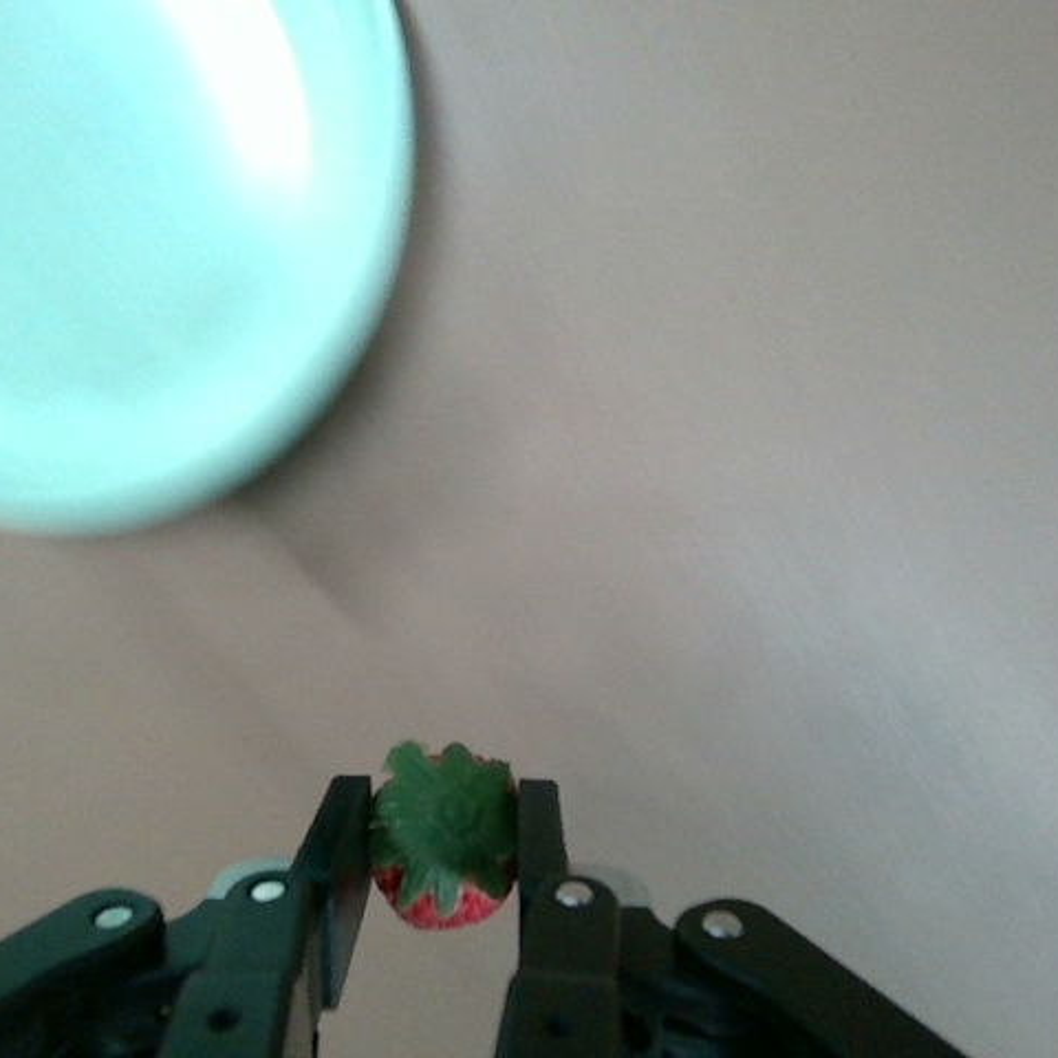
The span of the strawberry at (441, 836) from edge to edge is 0.024 m.
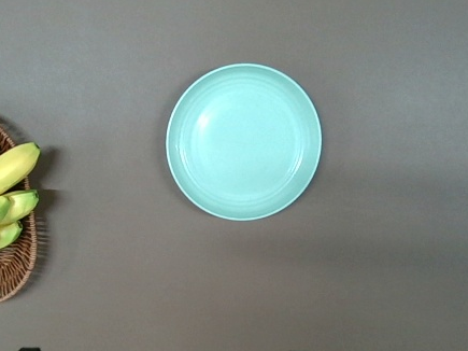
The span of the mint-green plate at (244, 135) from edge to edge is 0.197 m.
